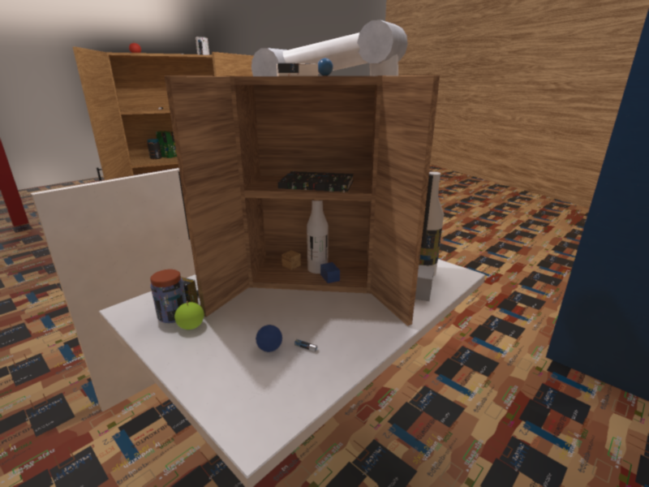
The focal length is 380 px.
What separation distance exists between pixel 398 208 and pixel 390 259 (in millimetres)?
134

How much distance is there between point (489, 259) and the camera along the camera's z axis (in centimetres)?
257.9

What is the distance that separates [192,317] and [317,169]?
0.52 meters

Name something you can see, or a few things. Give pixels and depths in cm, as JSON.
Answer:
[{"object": "ball", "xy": [268, 338], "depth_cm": 77.6}, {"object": "cube", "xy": [291, 260], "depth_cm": 110.1}, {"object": "box", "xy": [297, 69], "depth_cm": 84.2}]

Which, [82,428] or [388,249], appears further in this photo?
[82,428]

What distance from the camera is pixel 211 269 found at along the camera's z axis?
0.90 m

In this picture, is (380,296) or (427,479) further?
(427,479)

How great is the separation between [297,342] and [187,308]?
263 millimetres

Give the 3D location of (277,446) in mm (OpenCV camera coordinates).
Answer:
(-76, 323, 600)

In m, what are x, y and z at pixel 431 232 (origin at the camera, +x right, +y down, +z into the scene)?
(0.297, -0.030, 1.048)

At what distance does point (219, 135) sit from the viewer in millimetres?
843

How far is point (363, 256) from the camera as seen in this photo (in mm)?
1158

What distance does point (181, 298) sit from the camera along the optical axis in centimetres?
89.3

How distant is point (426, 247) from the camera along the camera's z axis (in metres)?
1.07

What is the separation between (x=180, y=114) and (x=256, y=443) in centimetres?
61.5

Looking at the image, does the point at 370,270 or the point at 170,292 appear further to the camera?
the point at 370,270

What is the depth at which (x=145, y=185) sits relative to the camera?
1.29m

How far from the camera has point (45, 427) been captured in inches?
52.79
